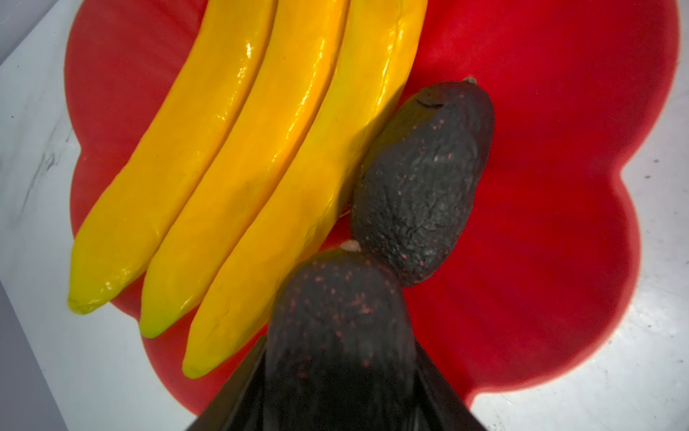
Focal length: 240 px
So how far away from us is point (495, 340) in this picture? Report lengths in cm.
10 centimeters
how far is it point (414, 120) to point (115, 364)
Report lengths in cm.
29 centimeters
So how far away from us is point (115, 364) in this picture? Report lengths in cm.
20 centimeters
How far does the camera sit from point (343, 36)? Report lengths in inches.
4 inches
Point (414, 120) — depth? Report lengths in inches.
4 inches
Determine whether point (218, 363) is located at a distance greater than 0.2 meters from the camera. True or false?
false
